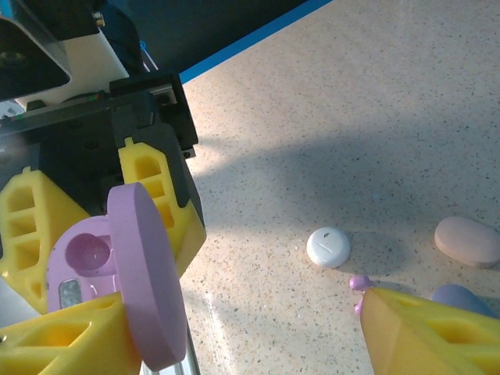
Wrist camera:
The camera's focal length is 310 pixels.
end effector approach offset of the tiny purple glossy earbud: 0.180 m
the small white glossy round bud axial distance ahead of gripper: 0.217 m
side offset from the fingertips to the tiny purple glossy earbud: Right: 0.113 m
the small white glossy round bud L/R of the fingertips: Right
